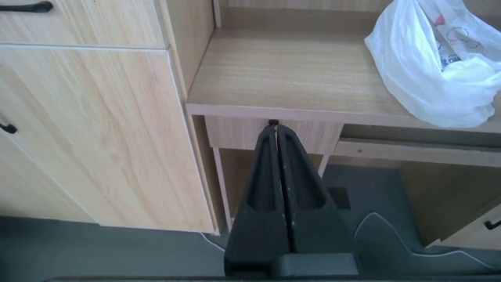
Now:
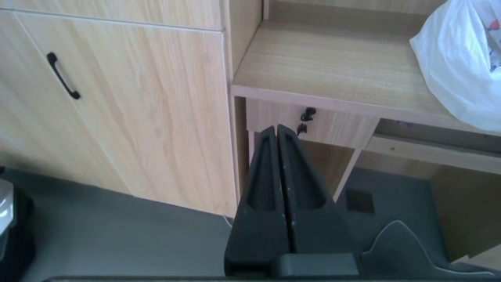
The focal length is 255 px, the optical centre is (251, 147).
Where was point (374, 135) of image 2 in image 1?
[340, 139]
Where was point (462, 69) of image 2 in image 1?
[416, 69]
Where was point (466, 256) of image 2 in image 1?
[438, 239]
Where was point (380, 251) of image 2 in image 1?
[359, 246]
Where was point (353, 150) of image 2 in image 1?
[321, 155]
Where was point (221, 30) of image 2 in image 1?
[165, 47]
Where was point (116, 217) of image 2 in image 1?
[82, 250]
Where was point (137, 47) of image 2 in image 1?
[73, 72]
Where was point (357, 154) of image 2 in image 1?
[326, 160]
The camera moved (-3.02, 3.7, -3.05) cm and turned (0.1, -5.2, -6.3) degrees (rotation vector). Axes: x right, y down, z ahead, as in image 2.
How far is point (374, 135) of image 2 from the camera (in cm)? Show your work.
In image 1: (340, 139)
Lens distortion: small
Without the rotation = (340, 139) rotated by (-0.1, 5.2, 6.3) degrees = (367, 151)
Shift in y = 151 − 135 = 16 px
Pixels from centre = 151 − 147 = 4 px
Depth = (focal length × move down − pixels from centre × move ahead) / shift = (255 × 3.7 − 4 × (-3.05)) / 16 = (943.5 − (-12.2)) / 16 = 955.7 / 16 = 59.7 cm
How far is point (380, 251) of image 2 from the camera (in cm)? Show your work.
In image 1: (359, 246)
Lens distortion: small
Without the rotation = (359, 246) rotated by (-0.1, 5.2, 6.3) degrees = (375, 264)
Shift in y = 264 − 251 = 13 px
Pixels from centre = 264 − 147 = 117 px
Depth = (focal length × move down − pixels from centre × move ahead) / shift = (255 × 3.7 − 117 × (-3.05)) / 13 = (943.5 − (-356.85)) / 13 = 1300.35 / 13 = 100.0 cm
